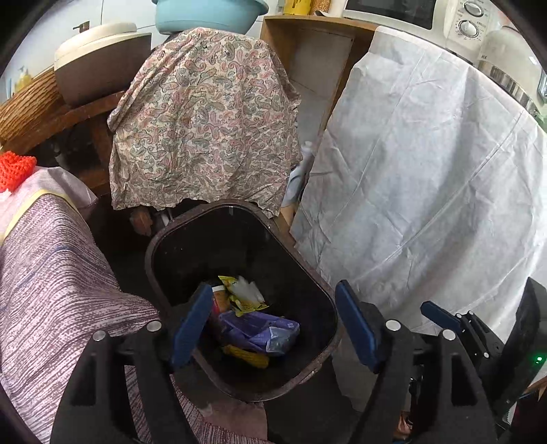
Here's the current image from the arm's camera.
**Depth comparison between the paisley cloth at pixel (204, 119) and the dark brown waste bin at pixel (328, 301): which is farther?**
paisley cloth

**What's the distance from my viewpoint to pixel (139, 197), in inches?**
20.9

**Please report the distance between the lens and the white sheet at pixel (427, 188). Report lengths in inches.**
11.0

